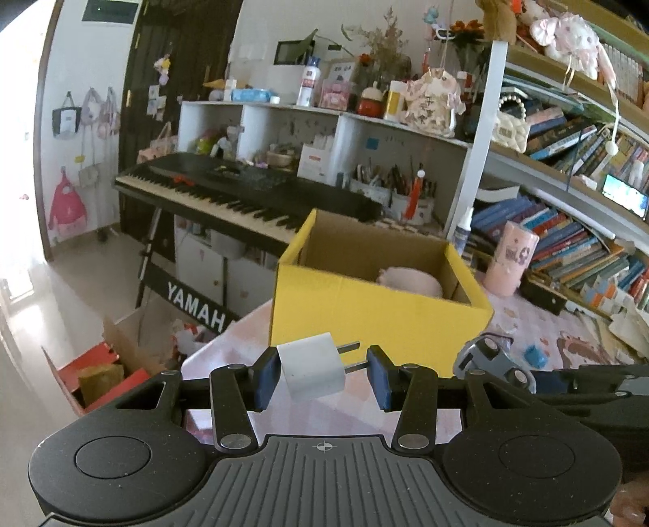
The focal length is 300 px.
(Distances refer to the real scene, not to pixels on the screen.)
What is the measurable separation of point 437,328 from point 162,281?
3.580 ft

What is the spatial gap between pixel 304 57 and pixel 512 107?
0.77 metres

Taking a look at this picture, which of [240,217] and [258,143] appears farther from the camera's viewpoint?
[258,143]

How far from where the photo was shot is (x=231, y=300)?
1.30 m

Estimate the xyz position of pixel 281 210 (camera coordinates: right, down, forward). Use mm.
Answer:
(-111, -172, 730)

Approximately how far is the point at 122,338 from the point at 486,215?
3.813 feet

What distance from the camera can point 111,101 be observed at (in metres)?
1.48

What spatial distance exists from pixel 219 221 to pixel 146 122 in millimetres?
1539

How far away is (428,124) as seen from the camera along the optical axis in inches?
25.26

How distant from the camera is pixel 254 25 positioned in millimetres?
1001

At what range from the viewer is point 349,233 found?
0.48 meters

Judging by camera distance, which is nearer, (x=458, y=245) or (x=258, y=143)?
(x=458, y=245)

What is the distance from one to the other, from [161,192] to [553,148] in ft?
3.57

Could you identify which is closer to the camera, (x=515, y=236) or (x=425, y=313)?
(x=425, y=313)

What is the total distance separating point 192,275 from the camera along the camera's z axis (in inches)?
53.38

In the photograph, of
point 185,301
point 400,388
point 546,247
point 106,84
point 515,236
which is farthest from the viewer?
point 106,84

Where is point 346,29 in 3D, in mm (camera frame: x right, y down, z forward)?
(66, -829, 746)

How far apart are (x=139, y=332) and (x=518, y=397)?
54.23 inches

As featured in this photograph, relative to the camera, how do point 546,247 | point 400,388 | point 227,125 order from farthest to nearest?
point 227,125 → point 546,247 → point 400,388

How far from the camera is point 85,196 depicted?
64.47 inches

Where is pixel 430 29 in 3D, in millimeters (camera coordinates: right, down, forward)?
(302, -730, 616)

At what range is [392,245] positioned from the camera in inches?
18.83

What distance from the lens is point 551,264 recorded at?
0.69m
